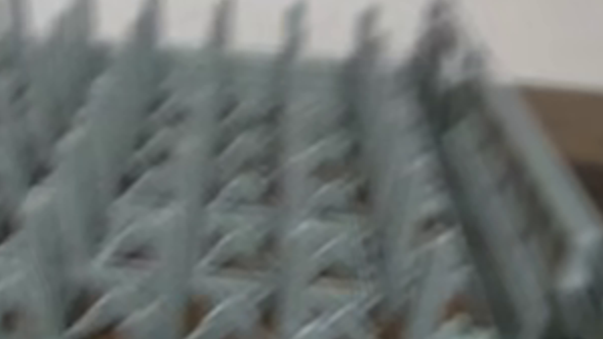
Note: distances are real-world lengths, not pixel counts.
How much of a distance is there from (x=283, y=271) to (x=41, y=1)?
1.286 ft

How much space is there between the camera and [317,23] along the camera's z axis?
1.958ft

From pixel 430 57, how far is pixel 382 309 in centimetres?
21.7

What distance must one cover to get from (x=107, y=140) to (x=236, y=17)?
0.233 meters

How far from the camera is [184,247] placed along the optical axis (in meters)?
0.347

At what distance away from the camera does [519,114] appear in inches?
13.34

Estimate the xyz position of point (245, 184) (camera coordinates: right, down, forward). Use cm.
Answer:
(-3.5, 0.9, 39.9)

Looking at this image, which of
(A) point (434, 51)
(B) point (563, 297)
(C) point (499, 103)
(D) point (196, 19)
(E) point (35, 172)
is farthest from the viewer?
(D) point (196, 19)

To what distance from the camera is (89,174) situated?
365 millimetres

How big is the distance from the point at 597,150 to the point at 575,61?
119mm

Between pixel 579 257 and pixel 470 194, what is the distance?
11.8 cm

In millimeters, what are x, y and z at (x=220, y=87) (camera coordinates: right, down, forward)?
(-65, -65, 514)

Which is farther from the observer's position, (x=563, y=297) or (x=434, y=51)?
(x=434, y=51)

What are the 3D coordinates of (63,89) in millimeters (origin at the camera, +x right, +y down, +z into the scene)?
(-180, -60, 476)

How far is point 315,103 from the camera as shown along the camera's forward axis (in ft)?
1.684

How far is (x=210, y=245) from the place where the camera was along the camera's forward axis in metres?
0.360

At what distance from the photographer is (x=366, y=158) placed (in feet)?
1.431

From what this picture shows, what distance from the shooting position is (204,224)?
373 mm

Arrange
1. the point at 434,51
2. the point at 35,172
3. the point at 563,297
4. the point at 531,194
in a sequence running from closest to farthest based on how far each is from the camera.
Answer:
the point at 563,297, the point at 531,194, the point at 35,172, the point at 434,51

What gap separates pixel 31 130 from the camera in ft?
1.385

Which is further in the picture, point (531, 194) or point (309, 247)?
point (309, 247)

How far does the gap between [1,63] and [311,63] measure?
25.6 centimetres

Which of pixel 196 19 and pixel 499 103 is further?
pixel 196 19
